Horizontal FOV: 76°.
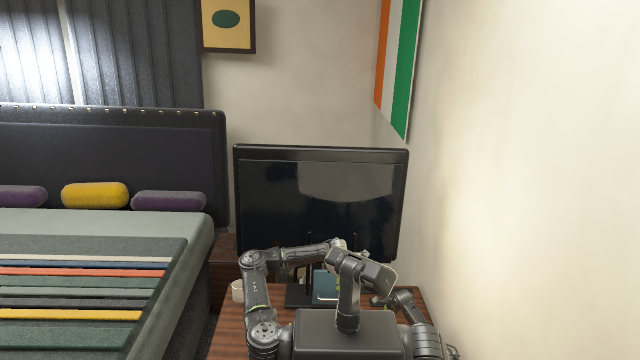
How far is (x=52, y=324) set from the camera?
1903 millimetres

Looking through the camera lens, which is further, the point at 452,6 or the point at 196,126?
the point at 196,126

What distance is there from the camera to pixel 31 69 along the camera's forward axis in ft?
10.64

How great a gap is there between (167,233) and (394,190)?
174.1 centimetres

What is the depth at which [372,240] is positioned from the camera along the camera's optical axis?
189.2 cm

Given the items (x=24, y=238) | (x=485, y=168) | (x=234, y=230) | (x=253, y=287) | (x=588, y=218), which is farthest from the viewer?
(x=234, y=230)

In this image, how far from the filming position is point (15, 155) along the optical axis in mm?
3279

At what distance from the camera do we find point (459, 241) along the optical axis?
1.63 m

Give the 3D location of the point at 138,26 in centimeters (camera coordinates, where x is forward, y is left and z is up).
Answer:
(314.9, 138.8, 117.4)

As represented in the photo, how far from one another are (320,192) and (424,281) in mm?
754

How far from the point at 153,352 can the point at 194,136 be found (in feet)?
5.70

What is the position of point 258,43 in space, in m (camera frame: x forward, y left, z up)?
(3.414, 0.510, 1.132)

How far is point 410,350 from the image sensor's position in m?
1.10

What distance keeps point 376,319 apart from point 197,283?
2007 millimetres

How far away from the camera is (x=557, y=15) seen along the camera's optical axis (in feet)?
3.37

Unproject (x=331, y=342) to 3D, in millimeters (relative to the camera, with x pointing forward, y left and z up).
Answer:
(1044, -29, -412)

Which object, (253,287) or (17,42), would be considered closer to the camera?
(253,287)

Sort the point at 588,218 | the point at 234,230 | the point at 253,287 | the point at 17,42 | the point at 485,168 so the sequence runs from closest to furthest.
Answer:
the point at 588,218
the point at 253,287
the point at 485,168
the point at 17,42
the point at 234,230

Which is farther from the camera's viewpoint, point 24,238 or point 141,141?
point 141,141

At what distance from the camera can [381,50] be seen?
327.7cm

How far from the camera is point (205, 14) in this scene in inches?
122.62

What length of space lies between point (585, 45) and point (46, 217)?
10.941 feet

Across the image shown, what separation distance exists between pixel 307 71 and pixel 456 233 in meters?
2.27
